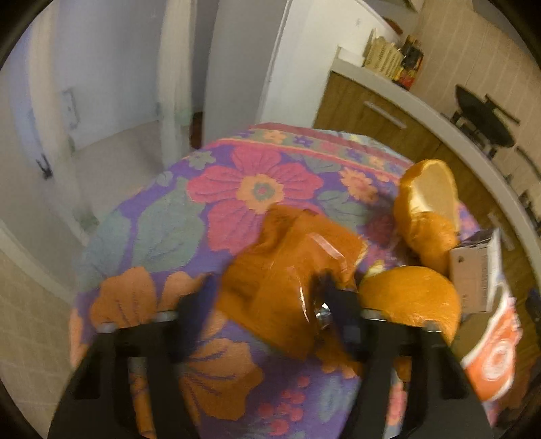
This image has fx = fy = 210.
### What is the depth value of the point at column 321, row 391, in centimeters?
9.3

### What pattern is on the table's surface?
Pink and orange flowers on purple

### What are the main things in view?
A covered table, a brown packet, yellow and orange items, a counter with drawers, gripper fingers

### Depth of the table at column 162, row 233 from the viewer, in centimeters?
13.8

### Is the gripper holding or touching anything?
The dark gripper fingers are close to the brown packet, but it isn't clear whether they are touching it.

